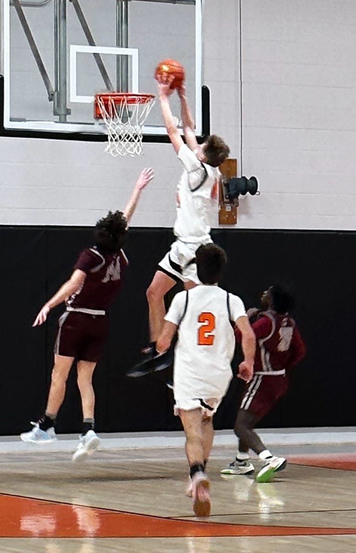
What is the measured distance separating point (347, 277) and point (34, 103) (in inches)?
182

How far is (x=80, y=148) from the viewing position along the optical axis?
13391mm

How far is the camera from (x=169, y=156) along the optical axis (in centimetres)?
1384

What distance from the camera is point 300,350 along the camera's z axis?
988 cm

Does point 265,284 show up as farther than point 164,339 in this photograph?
Yes

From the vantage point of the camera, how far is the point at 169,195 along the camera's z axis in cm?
1383

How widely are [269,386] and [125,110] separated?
3814 mm

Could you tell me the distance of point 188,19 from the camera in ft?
42.6

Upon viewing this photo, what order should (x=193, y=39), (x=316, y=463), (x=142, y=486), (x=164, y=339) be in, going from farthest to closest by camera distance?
(x=193, y=39), (x=316, y=463), (x=142, y=486), (x=164, y=339)

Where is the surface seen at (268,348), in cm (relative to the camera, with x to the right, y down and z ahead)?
(79, 63, 975)

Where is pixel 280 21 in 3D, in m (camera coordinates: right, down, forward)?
(1.31, -3.27, 14.30)

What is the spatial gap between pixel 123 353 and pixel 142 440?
1.07 m

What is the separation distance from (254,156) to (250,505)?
7022mm

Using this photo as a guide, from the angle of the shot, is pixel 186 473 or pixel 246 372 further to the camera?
pixel 186 473

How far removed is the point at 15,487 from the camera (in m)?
9.04

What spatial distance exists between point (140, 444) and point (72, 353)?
12.3ft

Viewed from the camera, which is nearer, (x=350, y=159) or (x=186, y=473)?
(x=186, y=473)

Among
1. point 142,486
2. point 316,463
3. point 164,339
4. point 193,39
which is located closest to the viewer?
point 164,339

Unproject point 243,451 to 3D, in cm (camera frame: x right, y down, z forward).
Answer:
(58, 156, 994)

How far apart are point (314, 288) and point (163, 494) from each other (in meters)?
6.16

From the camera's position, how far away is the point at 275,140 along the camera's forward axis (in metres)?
14.3

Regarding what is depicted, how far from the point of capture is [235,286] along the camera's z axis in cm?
1388

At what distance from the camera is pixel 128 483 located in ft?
30.5
